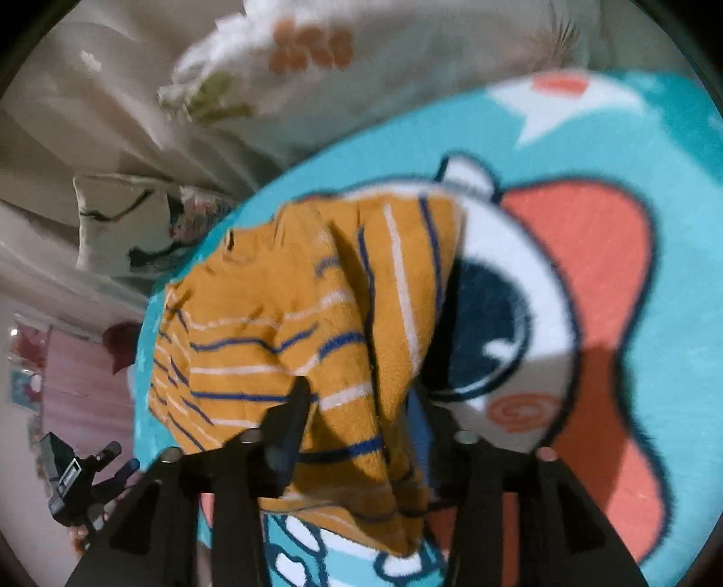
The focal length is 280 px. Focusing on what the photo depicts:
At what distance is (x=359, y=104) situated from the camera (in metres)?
0.216

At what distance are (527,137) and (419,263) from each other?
0.141 m

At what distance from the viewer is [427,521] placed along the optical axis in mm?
118

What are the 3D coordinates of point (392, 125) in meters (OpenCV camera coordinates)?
(0.035, -0.187, 0.235)

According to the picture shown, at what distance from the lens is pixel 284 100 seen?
0.208m

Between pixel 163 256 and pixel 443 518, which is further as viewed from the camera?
pixel 163 256

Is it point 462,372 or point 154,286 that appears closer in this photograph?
point 462,372

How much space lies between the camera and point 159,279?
0.608 m

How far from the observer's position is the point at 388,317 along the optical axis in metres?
0.129

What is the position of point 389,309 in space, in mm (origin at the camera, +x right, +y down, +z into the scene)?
(15, -1, 130)

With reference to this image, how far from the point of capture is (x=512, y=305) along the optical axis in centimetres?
13.1

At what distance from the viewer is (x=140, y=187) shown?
29.6 cm

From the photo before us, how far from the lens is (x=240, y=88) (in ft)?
0.610

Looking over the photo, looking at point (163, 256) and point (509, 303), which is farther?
point (163, 256)

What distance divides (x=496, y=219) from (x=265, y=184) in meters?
0.382

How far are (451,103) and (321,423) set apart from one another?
28.0 centimetres

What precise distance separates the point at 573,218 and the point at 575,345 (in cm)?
7.3
